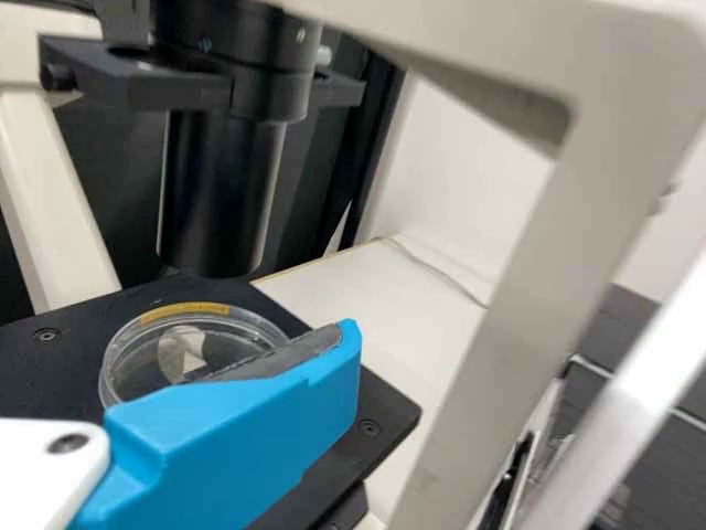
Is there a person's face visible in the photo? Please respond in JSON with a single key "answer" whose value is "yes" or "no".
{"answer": "no"}
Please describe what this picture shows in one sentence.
A blue gripper attached to a white part is positioned at a clear round dish on a black platform, beneath a black cylindrical instrument and beside a pale angled frame.
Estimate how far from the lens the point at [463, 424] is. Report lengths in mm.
168
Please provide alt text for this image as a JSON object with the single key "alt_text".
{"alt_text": "A blue gripper beside a clear round dish on a black platform, with black cylindrical equipment above and pale frame pieces around it."}
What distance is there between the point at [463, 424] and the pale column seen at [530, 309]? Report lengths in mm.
48
